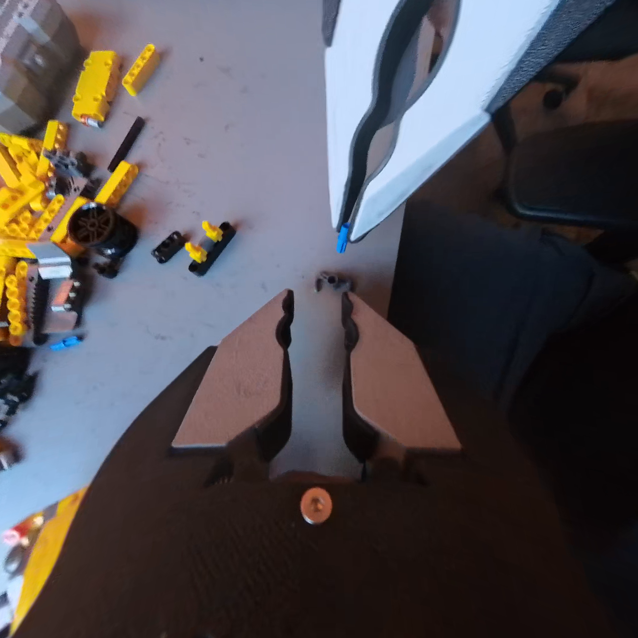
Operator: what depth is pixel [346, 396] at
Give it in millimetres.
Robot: 78 mm
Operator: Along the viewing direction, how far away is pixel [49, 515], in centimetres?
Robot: 12.7 cm
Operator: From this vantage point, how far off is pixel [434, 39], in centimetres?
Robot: 18.5 cm
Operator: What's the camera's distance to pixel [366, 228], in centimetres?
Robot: 12.2 cm
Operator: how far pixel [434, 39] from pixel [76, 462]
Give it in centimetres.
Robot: 35.8 cm
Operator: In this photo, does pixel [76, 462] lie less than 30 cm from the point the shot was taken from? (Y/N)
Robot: Y
